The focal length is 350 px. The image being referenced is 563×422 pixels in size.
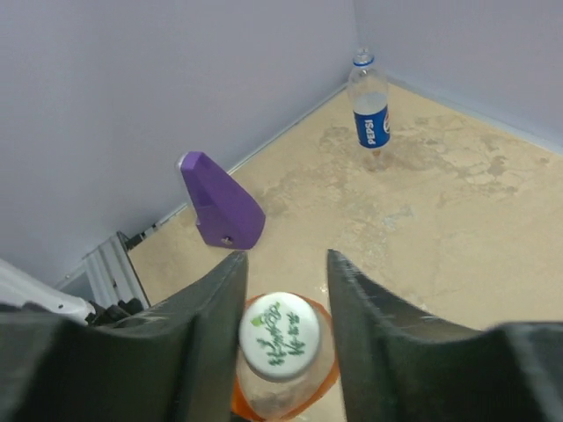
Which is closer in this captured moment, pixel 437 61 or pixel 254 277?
pixel 254 277

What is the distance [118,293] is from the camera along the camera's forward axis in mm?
679

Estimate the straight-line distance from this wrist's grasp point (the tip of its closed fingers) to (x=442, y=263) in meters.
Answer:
0.446

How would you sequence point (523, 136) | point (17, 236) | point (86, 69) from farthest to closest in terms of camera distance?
1. point (17, 236)
2. point (523, 136)
3. point (86, 69)

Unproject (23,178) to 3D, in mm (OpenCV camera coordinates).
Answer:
(-468, -68, 603)

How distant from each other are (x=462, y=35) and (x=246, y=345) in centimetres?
70.8

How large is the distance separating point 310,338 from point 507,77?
673 mm

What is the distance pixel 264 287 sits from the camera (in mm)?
593

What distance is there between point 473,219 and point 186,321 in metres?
0.573

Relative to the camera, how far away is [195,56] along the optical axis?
25.85 inches

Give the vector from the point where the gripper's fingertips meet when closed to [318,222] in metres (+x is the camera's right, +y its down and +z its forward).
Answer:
(0.055, -0.006, 0.486)

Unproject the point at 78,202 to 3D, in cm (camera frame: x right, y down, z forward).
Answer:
(-41.8, -2.7, 68.3)

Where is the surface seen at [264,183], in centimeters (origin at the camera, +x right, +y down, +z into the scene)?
(-5.1, -7.0, 73.8)

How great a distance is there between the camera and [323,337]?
0.127 m

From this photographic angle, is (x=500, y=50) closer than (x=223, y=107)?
Yes

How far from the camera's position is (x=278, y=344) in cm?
12.0

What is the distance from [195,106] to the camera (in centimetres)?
71.3

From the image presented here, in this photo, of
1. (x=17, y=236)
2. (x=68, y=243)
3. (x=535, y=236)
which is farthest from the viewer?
(x=68, y=243)

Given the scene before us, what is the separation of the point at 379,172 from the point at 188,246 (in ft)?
1.323

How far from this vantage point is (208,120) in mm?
746

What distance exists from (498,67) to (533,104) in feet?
0.289

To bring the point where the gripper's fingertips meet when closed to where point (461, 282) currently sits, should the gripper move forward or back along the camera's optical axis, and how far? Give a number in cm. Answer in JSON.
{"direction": "forward", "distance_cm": 34.9}

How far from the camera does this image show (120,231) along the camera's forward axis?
2.539 ft

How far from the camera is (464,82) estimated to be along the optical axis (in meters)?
0.678

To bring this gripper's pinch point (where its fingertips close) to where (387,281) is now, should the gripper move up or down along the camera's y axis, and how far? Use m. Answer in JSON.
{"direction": "down", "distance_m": 0.083}

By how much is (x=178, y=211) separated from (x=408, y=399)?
78.6 cm

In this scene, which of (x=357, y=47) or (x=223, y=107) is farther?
(x=357, y=47)
